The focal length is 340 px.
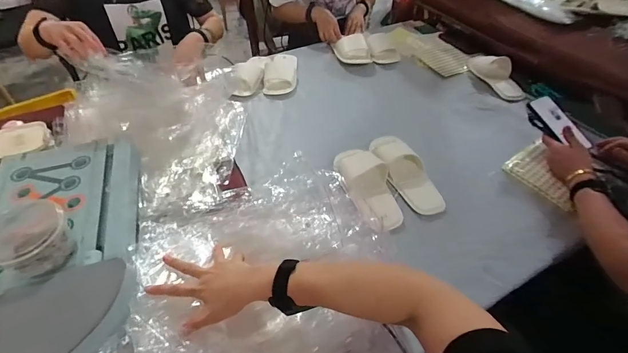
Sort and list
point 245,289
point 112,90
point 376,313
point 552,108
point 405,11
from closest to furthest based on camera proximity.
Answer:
point 376,313 < point 245,289 < point 552,108 < point 112,90 < point 405,11

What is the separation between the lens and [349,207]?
0.622 m

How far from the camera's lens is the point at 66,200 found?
0.634 m

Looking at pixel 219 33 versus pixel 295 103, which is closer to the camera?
pixel 295 103

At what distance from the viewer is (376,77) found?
3.405 feet

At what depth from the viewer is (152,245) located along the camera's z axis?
1.928ft

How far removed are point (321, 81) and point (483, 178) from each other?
0.495 meters

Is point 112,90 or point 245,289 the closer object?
point 245,289

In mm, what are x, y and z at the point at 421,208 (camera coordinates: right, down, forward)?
(220, 65, 695)

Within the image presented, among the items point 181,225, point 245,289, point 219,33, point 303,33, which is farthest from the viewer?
point 303,33

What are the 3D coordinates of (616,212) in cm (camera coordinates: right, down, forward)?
(52.8, 6.3, 59.4)

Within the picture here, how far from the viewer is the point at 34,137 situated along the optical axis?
0.736 meters

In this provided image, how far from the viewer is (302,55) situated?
3.454ft

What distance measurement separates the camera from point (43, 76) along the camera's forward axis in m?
1.909

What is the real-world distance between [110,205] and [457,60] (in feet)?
3.237

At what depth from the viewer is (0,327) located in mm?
438

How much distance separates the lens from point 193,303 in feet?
1.748

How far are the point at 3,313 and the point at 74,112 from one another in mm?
518

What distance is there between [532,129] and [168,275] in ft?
2.707

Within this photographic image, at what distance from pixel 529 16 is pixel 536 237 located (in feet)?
2.151

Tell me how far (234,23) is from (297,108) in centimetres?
177.3

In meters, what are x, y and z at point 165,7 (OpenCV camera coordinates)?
(-0.456, -0.517, 1.043)

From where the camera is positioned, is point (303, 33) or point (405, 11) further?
point (405, 11)
